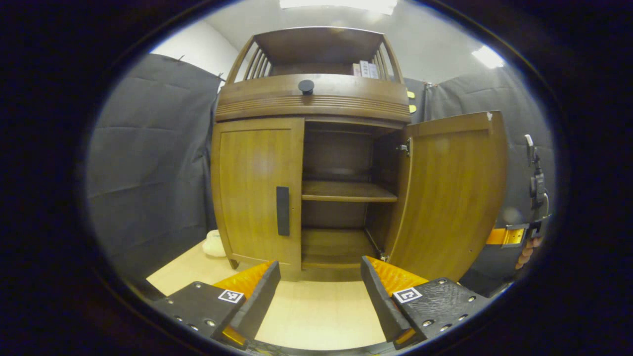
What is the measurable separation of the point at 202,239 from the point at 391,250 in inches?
54.34

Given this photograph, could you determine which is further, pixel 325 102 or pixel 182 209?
pixel 182 209

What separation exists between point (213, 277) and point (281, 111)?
0.76 m

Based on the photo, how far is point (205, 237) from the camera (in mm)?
1037

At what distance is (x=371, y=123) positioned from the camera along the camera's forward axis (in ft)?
1.28

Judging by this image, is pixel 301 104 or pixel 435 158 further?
pixel 301 104

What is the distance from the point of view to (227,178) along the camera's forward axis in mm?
424

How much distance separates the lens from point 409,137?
360mm

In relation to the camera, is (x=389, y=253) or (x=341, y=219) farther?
(x=341, y=219)

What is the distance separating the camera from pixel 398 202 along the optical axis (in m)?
0.42

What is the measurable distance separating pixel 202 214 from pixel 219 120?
107.1cm

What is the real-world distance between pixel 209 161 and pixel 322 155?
1.05 metres

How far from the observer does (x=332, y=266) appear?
0.49 m

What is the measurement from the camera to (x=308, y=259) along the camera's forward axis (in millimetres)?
516

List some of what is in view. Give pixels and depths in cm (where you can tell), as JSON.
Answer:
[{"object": "pale wooden table", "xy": [316, 316]}, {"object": "shoe cabinet", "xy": [311, 104], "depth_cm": 38.3}, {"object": "dark upright handle", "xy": [283, 211], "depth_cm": 40.2}]

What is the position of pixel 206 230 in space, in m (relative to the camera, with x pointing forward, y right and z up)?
(1.069, -0.951, -0.495)

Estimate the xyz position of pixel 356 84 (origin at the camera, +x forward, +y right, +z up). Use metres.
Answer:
(0.366, 0.116, 0.312)

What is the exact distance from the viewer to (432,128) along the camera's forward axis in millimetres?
252
